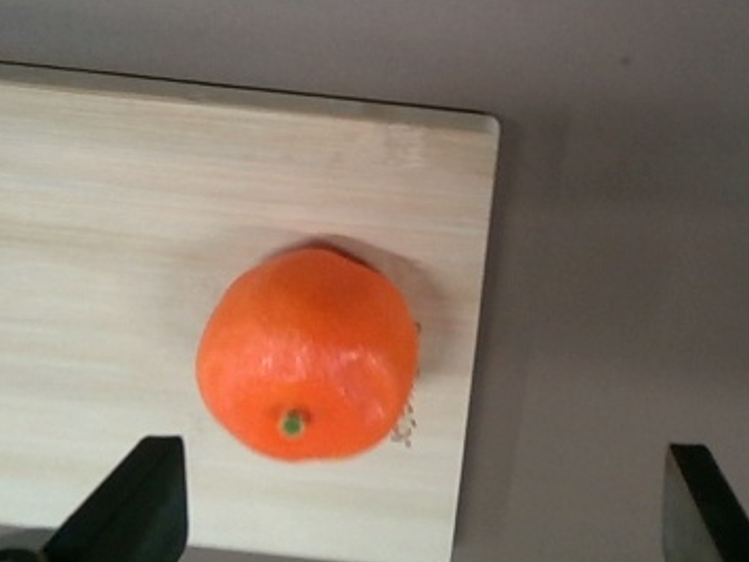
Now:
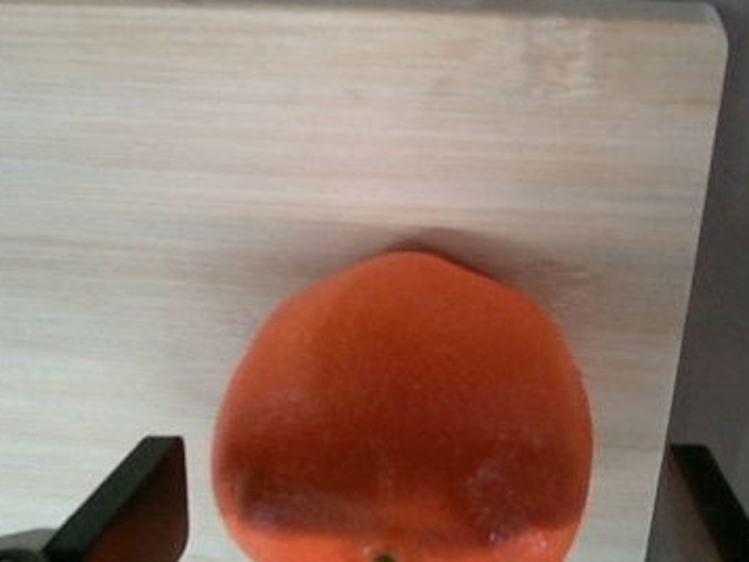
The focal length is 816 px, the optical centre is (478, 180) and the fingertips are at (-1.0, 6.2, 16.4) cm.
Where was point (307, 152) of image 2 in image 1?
[257, 187]
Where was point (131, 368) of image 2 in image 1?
[136, 312]
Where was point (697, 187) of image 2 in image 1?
[484, 219]
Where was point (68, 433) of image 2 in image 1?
[88, 353]
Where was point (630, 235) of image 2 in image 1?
[446, 244]
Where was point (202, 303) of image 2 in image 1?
[187, 272]
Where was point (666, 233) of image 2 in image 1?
[467, 244]
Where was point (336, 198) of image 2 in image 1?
[273, 214]
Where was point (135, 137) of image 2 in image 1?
[154, 173]
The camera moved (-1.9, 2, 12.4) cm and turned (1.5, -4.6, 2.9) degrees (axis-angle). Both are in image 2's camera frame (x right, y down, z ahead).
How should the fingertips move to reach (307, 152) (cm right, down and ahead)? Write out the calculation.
In image 1: (257, 187)
Lens distortion: small
Without the rotation = (257, 187) rotated by (-1.5, 4.6, -2.9) degrees = (327, 217)
Parallax in y = 217 - 152 = 65 px
Pixels from centre = 217 - 180 = 37 px
Depth = (focal length * move down - pixels from centre * move ahead) / parallax = (816 * 2 - 37 * 12.4) / 65 = (1632 - 458.8) / 65 = 1173.2 / 65 = 18.0 cm
Right of the camera = (x - centre x) * depth / focal length = (307 - 478) * 18.0 / 816 = -3.8 cm
Down from the camera = (y - centre y) * depth / focal length = (152 - 180) * 18.0 / 816 = -0.6 cm
Offset = (right, down, depth) - fingertips = (-3.8, -0.6, 18.0) - (-1.0, 6.2, 16.4) = (-2.8, -6.8, 1.6) cm
Between the fingers? no
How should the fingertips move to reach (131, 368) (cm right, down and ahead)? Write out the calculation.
In image 1: (136, 312)
Lens distortion: small
Without the rotation = (136, 312) rotated by (-1.5, 4.6, -2.9) degrees = (217, 345)
Parallax in x = 217 - 131 = 86 px
Pixels from centre = 217 - 478 = -261 px
Depth = (focal length * move right - pixels from centre * move ahead) / parallax = (816 * (-1.9) - (-261) * 12.4) / 86 = (-1550.4 - (-3236.4)) / 86 = 1686 / 86 = 19.6 cm
Right of the camera = (x - centre x) * depth / focal length = (131 - 478) * 19.6 / 816 = -8.3 cm
Down from the camera = (y - centre y) * depth / focal length = (368 - 180) * 19.6 / 816 = 4.5 cm
Offset = (right, down, depth) - fingertips = (-8.3, 4.5, 19.6) - (-1.0, 6.2, 16.4) = (-7.3, -1.7, 3.2) cm
Between the fingers? no
